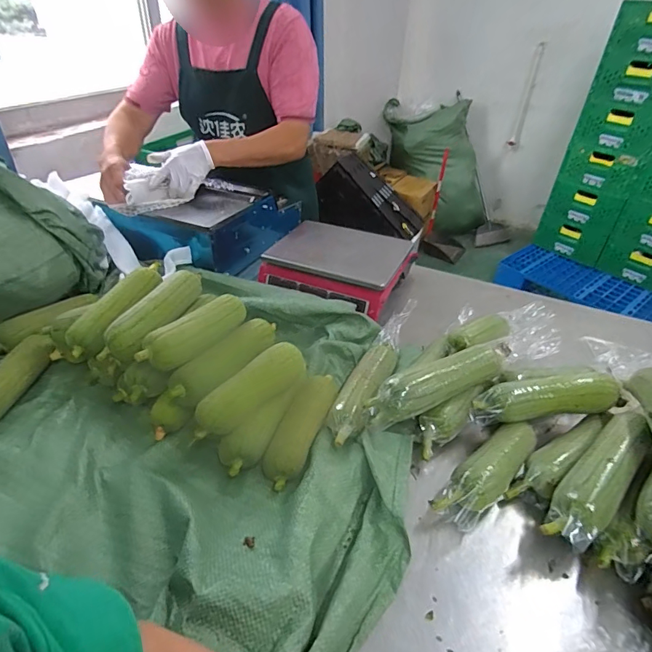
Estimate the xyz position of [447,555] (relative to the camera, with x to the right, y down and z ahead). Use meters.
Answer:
(0.157, 0.296, 0.550)

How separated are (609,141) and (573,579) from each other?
2.322m

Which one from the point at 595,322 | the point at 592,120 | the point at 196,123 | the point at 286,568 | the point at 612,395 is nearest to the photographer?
the point at 286,568

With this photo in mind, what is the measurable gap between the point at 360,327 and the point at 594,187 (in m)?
2.139

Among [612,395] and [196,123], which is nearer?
[612,395]

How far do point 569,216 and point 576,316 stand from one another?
5.712 ft

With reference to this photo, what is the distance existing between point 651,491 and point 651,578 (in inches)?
3.98

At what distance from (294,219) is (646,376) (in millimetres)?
969

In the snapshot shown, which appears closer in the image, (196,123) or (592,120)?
(196,123)

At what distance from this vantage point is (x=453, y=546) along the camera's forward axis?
1.831ft

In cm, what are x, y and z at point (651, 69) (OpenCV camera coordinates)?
(145.6, -114.8, 190.5)

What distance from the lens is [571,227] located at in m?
2.448

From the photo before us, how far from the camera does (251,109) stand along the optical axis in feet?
3.715

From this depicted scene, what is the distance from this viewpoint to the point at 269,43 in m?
1.036

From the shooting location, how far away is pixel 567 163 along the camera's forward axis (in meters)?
2.327

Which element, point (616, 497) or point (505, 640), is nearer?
point (505, 640)

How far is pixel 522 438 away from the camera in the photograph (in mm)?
629

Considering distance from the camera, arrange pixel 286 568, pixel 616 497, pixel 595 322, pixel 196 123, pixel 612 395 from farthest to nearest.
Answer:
pixel 196 123 → pixel 595 322 → pixel 612 395 → pixel 616 497 → pixel 286 568

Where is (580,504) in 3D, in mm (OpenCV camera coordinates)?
(307, 215, 514)

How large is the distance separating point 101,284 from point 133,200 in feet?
0.665

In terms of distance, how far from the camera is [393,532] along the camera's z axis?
0.559 metres

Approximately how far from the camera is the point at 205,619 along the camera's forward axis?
0.435 meters

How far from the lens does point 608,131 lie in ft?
6.965
